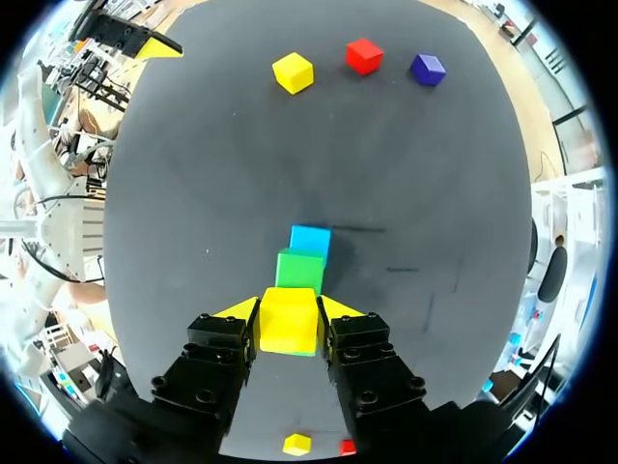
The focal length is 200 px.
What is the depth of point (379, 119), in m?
0.176
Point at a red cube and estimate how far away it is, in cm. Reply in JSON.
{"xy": [363, 55], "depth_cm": 14.8}
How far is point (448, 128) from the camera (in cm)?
16.6
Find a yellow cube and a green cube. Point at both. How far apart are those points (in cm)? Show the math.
Yellow cube: pixel (293, 70), depth ≈ 15.6 cm
Green cube: pixel (299, 266), depth ≈ 12.7 cm
Gap in the image plane ≈ 17.5 cm
Depth gap = 15.6 - 12.7 = 2.9 cm
Distance = √(gap in the image plane² + depth gap²) = √(17.5² + 2.9²) = 17.7 cm
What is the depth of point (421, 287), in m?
0.171
